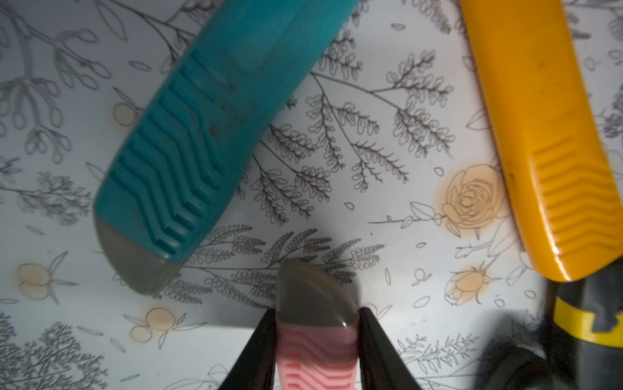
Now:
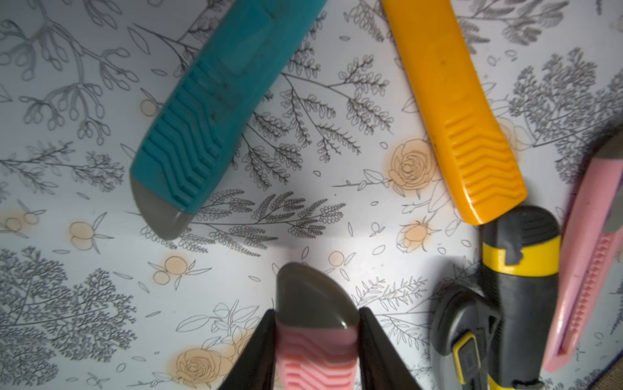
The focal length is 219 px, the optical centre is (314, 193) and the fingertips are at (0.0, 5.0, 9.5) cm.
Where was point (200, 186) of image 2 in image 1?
[192, 226]
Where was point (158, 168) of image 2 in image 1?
[132, 202]
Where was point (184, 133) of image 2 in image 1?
[171, 154]
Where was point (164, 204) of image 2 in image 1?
[141, 251]
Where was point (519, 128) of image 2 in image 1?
[614, 153]
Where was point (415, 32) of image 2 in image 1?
[504, 19]
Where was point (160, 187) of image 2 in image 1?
[135, 228]
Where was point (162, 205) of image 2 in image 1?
[139, 252]
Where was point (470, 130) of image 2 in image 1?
[569, 159]
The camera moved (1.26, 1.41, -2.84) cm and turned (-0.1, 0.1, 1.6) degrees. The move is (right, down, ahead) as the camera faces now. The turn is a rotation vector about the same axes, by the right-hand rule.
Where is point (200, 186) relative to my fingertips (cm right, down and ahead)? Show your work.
In image 1: (192, 226)
Lens distortion: small
Corrected for the turn = (192, 226) rotated by (0.1, -0.1, -1.6) degrees = (192, 229)
Shift in y = 229 - 186 = 43 px
Pixels from centre = 229 - 193 = 36 px
Depth = (focal length * move down - pixels from centre * move ahead) / shift = (219 * 1.41 - 36 * (-2.84)) / 43 = (308.79 - (-102.24)) / 43 = 411.03 / 43 = 9.6 cm
Right of the camera = (x - centre x) * depth / focal length = (200 - 314) * 9.6 / 219 = -5.0 cm
Down from the camera = (y - centre y) * depth / focal length = (186 - 193) * 9.6 / 219 = -0.3 cm
From the fingertips = (right, down, depth) - fingertips = (-5.0, -0.3, 9.6) - (0.0, 5.0, 9.5) = (-5.0, -5.3, 0.1) cm
If I closed now, would that point be between the fingertips? no
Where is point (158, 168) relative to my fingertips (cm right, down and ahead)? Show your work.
In image 1: (132, 202)
Lens distortion: small
Corrected for the turn = (132, 202) rotated by (0.1, -0.1, -1.6) degrees = (132, 207)
Shift in y = 207 - 168 = 39 px
Pixels from centre = 207 - 193 = 14 px
Depth = (focal length * move down - pixels from centre * move ahead) / shift = (219 * 1.41 - 14 * (-2.84)) / 39 = (308.79 - (-39.76)) / 39 = 348.55 / 39 = 8.9 cm
Right of the camera = (x - centre x) * depth / focal length = (158 - 314) * 8.9 / 219 = -6.3 cm
Down from the camera = (y - centre y) * depth / focal length = (168 - 193) * 8.9 / 219 = -1.0 cm
From the fingertips = (right, down, depth) - fingertips = (-6.3, -1.0, 8.9) - (0.0, 5.0, 9.5) = (-6.3, -6.0, -0.6) cm
If I closed now, would that point be between the fingertips? no
